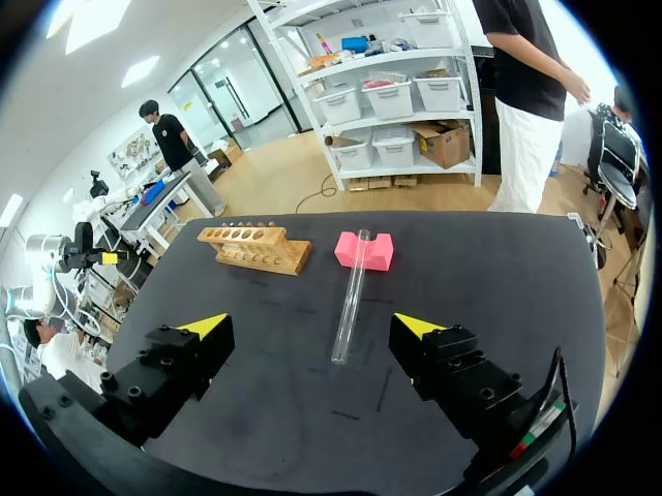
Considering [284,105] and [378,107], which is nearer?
[378,107]

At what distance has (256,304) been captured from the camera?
0.37 m

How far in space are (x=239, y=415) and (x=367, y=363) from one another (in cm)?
20.8

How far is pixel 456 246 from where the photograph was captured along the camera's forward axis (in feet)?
0.96

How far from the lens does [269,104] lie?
12.725 feet

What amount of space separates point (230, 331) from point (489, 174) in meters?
1.91

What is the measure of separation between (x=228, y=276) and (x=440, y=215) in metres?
0.44

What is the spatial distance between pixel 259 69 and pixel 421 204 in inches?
157.63

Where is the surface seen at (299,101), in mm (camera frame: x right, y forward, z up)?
(-301, 3043, 2272)

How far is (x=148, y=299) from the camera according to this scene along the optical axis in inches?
20.30

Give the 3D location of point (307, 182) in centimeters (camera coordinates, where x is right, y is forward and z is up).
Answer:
(-10.4, 217.0, 59.5)

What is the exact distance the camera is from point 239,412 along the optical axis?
23.4 cm

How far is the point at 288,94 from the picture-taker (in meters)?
2.98

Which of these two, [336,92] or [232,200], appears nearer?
[336,92]

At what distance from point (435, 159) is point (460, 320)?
1.45 metres

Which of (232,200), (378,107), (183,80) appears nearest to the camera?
(378,107)

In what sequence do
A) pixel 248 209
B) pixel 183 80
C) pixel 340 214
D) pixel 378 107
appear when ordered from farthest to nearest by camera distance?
pixel 183 80, pixel 248 209, pixel 378 107, pixel 340 214

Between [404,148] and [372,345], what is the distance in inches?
56.17

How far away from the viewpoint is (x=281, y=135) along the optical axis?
12.260ft

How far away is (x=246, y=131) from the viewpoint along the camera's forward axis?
14.291 feet

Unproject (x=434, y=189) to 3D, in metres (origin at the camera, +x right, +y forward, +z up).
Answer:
(0.863, 1.421, 0.379)

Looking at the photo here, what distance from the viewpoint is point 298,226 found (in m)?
0.47

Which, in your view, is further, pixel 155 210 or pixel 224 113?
pixel 224 113
